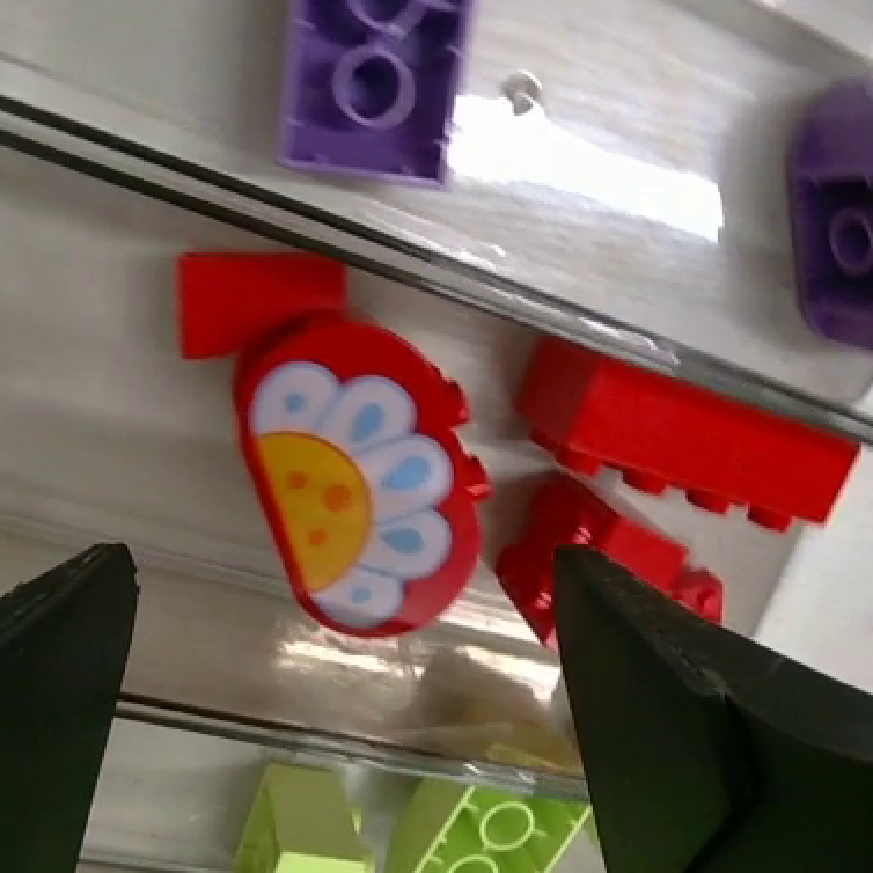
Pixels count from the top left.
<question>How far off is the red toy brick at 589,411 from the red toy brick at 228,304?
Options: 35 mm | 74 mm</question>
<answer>74 mm</answer>
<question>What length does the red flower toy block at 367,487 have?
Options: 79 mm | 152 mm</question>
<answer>79 mm</answer>
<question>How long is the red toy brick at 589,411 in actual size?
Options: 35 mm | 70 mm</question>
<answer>70 mm</answer>
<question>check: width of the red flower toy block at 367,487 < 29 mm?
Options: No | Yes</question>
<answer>No</answer>
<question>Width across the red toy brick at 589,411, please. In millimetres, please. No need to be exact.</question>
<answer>21 mm</answer>
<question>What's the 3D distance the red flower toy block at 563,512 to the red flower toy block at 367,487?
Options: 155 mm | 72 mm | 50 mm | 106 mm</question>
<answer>50 mm</answer>
